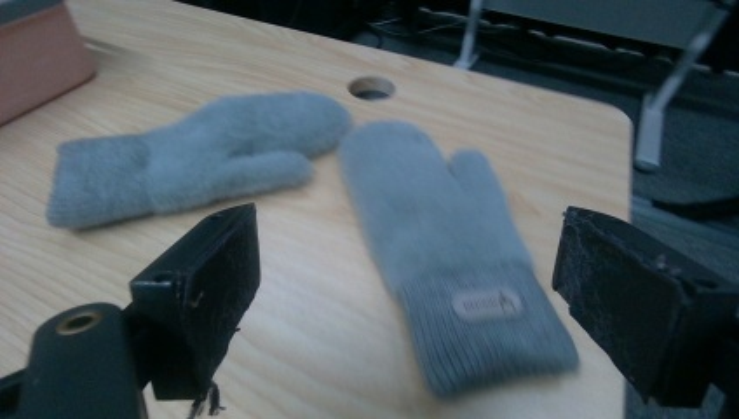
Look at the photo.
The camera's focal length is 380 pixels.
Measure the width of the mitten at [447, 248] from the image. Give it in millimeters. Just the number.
91
